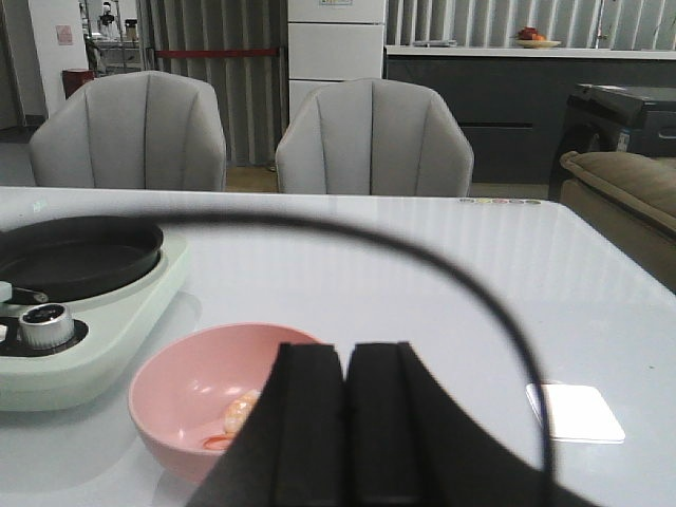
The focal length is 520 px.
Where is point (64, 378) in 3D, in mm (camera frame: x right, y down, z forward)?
(-179, 91, 348)

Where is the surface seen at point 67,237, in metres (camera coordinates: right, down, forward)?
(-0.280, -0.004, 0.548)

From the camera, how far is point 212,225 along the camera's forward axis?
768mm

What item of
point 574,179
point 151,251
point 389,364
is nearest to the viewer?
point 389,364

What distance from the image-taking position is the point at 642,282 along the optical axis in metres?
0.611

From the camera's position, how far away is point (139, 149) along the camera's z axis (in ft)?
4.526

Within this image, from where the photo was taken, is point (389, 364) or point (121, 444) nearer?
point (389, 364)

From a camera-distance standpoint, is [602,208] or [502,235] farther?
[602,208]

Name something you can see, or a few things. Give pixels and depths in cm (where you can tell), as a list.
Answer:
- shrimp (241, 406)
- bowl (174, 424): 35.2 cm

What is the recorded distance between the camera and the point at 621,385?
43.1 centimetres

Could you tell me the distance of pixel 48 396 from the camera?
1.152 ft

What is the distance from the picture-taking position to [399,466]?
7.9 centimetres

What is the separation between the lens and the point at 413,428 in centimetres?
8.6

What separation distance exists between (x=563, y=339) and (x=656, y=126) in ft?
4.897

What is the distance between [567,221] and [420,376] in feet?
2.588

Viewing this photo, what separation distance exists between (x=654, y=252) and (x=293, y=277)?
3.160 ft

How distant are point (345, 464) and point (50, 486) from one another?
12.97 inches

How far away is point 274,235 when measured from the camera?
0.736 m
